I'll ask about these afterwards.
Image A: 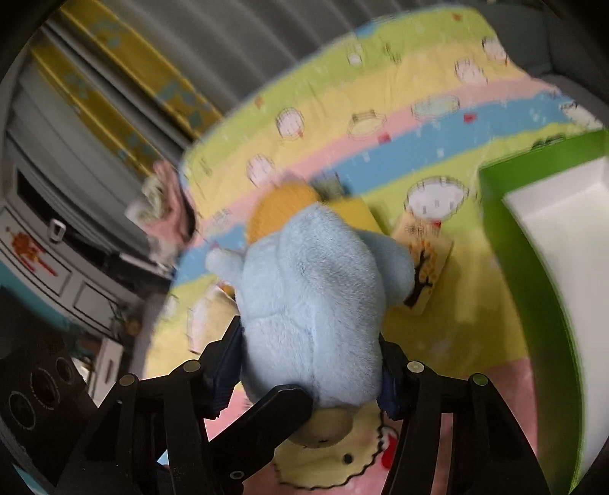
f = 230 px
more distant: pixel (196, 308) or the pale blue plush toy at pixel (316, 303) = pixel (196, 308)
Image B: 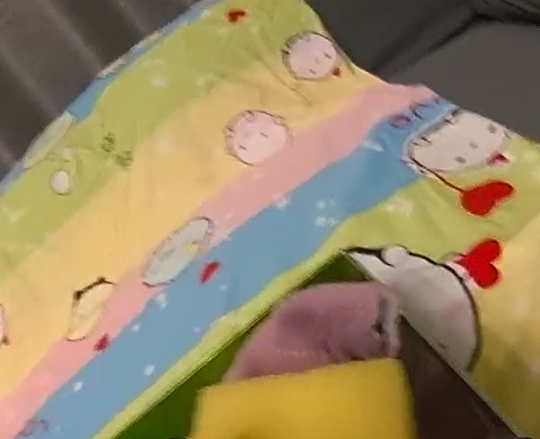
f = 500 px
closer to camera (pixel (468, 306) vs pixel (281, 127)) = pixel (468, 306)
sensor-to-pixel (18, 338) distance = 631 mm
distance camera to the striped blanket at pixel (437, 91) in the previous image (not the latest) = 343 mm
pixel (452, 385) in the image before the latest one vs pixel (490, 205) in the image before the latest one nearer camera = pixel (452, 385) in the image before the latest one
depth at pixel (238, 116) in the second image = 631 mm
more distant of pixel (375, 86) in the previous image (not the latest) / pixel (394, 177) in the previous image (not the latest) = pixel (375, 86) in the previous image (not the latest)
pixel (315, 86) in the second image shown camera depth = 634 mm
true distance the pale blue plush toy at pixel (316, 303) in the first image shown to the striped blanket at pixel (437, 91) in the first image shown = 542 mm
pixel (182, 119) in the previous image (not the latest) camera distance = 844 mm
